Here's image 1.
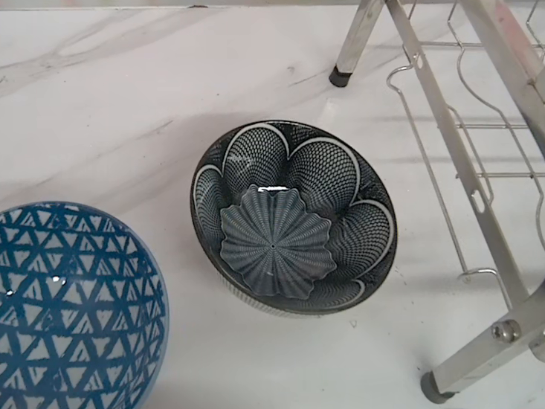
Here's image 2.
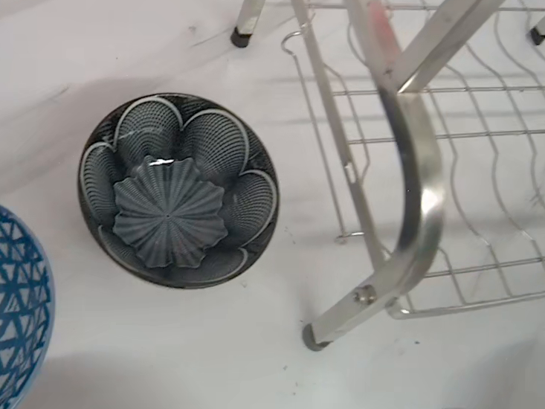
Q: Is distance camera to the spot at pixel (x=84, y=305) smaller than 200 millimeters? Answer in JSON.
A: {"result": false}
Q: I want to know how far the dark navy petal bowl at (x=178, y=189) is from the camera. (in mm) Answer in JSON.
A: {"result_mm": 324}
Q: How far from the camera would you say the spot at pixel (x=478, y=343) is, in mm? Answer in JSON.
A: {"result_mm": 370}
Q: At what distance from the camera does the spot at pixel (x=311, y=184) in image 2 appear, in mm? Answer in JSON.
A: {"result_mm": 377}
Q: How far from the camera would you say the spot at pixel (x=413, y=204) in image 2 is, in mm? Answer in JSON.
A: {"result_mm": 217}
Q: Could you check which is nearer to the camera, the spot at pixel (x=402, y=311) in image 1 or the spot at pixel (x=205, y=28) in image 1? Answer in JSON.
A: {"result": "spot at pixel (x=402, y=311) in image 1"}
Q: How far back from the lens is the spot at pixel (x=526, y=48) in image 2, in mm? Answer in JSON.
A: {"result_mm": 523}
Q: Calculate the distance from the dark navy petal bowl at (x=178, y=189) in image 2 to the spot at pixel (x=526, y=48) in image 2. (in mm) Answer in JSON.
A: {"result_mm": 389}
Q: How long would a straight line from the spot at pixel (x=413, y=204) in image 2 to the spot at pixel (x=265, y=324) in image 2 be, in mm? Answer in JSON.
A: {"result_mm": 142}
